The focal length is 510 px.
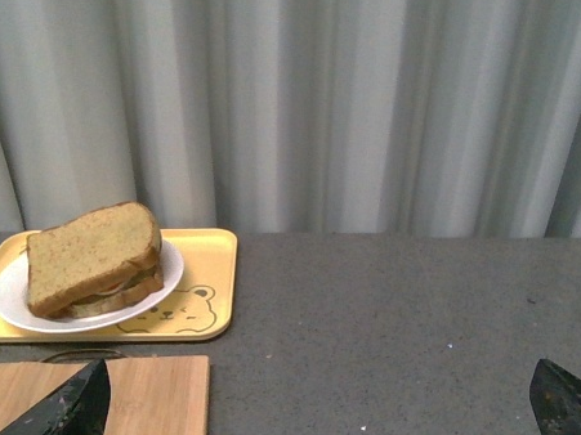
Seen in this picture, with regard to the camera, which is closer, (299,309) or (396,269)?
(299,309)

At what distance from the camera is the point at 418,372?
477 millimetres

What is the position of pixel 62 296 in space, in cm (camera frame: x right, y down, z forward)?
(-22.7, 7.9, 49.6)

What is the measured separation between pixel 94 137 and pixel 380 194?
1.261ft

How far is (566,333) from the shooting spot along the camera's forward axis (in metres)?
0.536

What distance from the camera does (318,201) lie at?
75.0 cm

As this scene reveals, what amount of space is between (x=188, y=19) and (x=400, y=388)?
47.1cm

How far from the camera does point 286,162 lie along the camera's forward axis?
0.696 m

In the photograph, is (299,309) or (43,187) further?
(43,187)

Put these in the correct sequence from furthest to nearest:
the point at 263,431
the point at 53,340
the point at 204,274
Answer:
the point at 204,274, the point at 53,340, the point at 263,431

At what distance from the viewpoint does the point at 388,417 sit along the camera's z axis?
42.6 cm

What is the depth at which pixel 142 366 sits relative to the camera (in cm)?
44.3

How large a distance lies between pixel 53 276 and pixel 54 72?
0.252 metres

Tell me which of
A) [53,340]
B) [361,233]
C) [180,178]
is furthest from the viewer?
[361,233]

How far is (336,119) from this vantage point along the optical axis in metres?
0.693

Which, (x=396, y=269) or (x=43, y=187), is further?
(x=43, y=187)

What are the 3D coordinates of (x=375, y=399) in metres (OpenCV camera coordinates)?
(0.075, 0.161, 0.445)

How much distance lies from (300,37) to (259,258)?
10.99 inches

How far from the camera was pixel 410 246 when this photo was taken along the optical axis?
71.0 cm

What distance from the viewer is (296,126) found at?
2.256ft

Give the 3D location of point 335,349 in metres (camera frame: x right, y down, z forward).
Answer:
(0.045, 0.132, 0.505)

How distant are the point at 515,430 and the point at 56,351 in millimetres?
432

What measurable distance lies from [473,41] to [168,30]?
36.3cm
